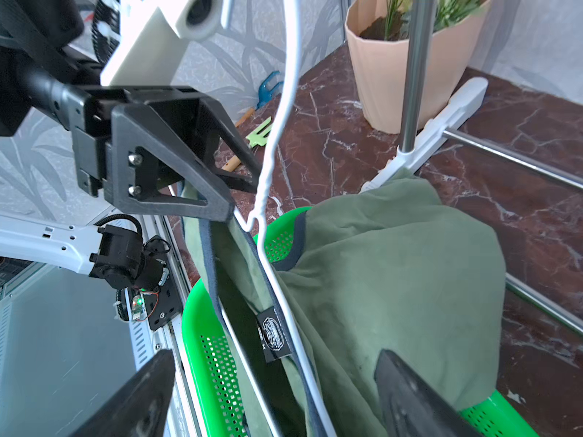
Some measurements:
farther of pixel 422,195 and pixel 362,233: Pixel 422,195
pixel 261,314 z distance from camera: 21.5 cm
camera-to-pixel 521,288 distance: 30.6 cm
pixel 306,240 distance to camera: 33.1 cm
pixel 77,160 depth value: 14.4 cm
